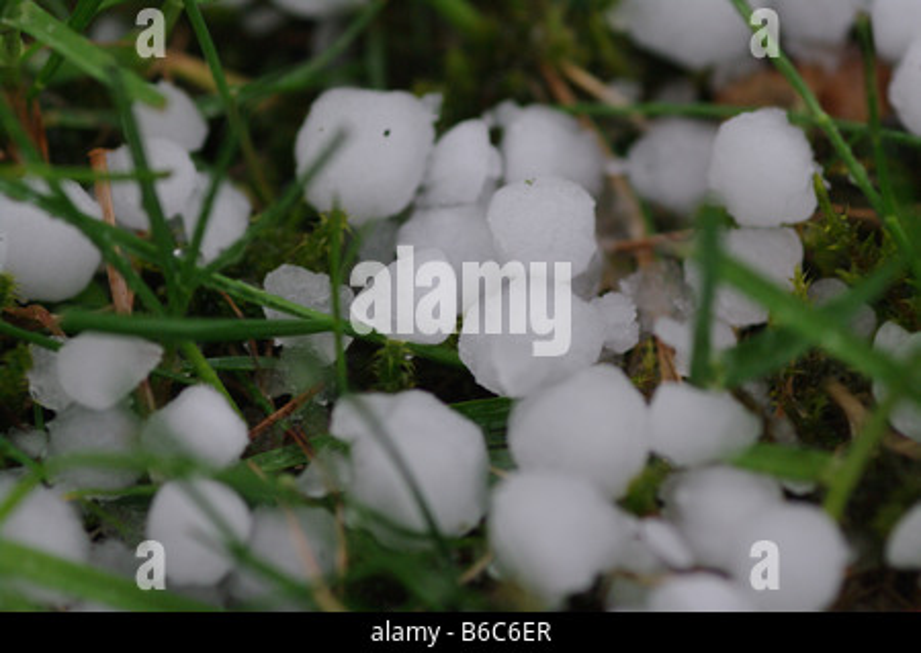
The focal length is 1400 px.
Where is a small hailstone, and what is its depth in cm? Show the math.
Pixel: (367, 150)
Edges: (312, 203), (422, 101)
Size in pixels = sqrt((422 - 312)^2 + (203 - 101)^2) = 150 px
Actual size ≈ 1.2 cm
Distance = focal length * actual size / size in pixels = 1400 * 1.2 / 150 = 11.2 cm
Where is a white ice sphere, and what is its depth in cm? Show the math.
Pixel: (422, 455)
Edges: (340, 402), (481, 512)
Size in pixels = sqrt((481 - 340)^2 + (512 - 402)^2) = 179 px
Actual size ≈ 1.2 cm
Distance = focal length * actual size / size in pixels = 1400 * 1.2 / 179 = 9.4 cm
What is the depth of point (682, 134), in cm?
12.8
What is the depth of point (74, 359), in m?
0.097
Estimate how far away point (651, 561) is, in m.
0.090
